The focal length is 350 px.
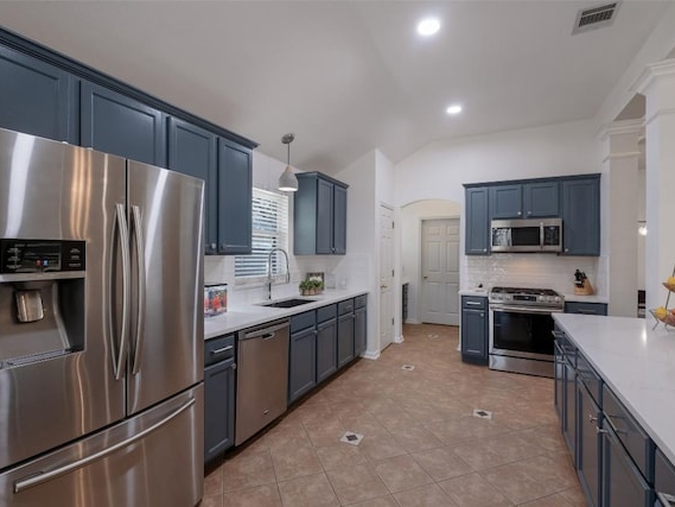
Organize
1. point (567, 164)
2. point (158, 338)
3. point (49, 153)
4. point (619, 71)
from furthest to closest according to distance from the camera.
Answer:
point (567, 164)
point (619, 71)
point (158, 338)
point (49, 153)

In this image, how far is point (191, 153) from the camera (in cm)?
243

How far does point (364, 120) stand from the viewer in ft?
13.1

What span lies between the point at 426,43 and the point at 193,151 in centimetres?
210

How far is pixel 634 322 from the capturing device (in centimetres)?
243

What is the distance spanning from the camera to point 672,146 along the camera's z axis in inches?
99.7

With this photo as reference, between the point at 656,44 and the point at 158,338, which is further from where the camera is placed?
the point at 656,44

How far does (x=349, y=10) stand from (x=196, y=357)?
99.5 inches

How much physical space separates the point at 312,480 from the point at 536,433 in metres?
1.81

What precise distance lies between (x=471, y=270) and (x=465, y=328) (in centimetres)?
96

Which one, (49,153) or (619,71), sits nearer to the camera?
(49,153)

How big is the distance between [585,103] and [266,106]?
3.69 m

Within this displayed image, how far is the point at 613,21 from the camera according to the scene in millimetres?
2664

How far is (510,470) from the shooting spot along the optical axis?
227 centimetres

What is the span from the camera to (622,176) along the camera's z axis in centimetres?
394

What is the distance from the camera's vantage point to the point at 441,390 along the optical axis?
361 centimetres

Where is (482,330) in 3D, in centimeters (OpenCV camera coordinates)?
(183, 98, 440)

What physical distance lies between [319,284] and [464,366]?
82.9 inches

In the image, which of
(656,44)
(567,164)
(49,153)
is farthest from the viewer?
(567,164)

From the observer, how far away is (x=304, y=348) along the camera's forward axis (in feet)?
10.5

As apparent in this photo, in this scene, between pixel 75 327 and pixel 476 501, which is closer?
pixel 75 327

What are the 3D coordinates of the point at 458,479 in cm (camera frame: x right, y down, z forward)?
(76, 142, 219)

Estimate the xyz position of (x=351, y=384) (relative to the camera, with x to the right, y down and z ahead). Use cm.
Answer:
(15, 141, 376)
